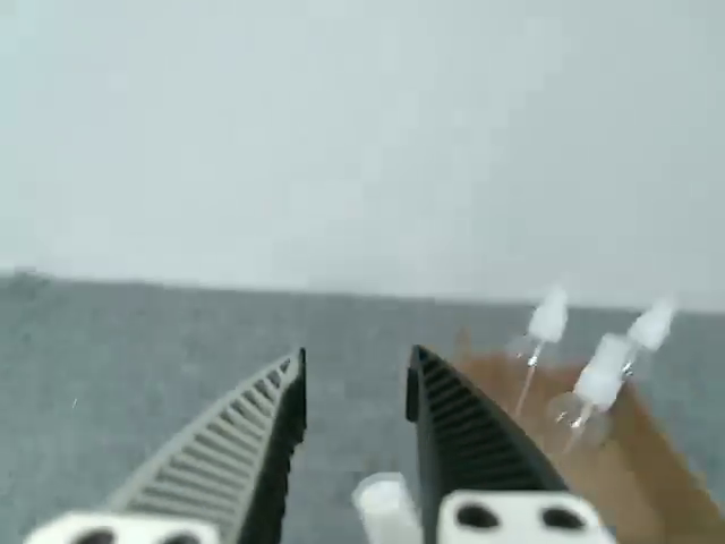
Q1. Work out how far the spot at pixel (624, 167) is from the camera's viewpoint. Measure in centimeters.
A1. 49.6

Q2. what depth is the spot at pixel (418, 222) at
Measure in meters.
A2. 0.495

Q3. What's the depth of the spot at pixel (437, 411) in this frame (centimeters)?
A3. 9.8

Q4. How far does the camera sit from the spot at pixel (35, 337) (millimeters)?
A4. 383

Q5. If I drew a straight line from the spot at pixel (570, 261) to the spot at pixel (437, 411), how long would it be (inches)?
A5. 20.0

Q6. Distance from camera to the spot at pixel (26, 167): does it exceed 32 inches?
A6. No.

